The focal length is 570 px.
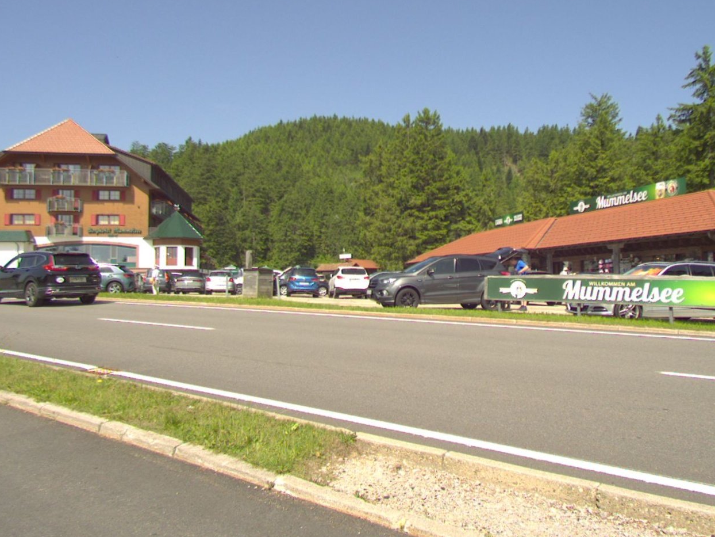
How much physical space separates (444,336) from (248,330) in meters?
3.86

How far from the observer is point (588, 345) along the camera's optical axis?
8695 mm

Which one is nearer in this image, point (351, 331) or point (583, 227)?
point (351, 331)

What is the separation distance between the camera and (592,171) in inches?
2525

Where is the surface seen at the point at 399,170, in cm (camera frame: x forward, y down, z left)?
(7553, -1271, -562)

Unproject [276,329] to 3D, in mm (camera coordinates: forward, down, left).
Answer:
(11281, 1142, 1556)

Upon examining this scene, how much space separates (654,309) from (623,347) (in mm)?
4810

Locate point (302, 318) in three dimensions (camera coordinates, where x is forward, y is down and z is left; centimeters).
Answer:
(1367, 113, 126)

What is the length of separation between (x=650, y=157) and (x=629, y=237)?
169ft

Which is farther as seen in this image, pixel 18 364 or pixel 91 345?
pixel 91 345

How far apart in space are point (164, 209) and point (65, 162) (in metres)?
12.2

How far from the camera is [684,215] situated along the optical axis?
2983 cm

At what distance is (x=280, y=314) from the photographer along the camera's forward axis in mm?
14655

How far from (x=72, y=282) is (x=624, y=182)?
61.0m

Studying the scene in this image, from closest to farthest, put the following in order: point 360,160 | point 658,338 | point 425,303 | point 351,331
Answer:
1. point 658,338
2. point 351,331
3. point 425,303
4. point 360,160

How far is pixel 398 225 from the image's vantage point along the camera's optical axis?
63.8 metres

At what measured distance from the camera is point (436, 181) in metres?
66.4

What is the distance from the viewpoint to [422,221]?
223ft

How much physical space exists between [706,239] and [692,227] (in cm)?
145

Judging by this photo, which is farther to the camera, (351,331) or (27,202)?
(27,202)

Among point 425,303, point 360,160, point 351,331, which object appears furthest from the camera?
point 360,160

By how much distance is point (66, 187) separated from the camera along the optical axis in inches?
2713

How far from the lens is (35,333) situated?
11.3 m
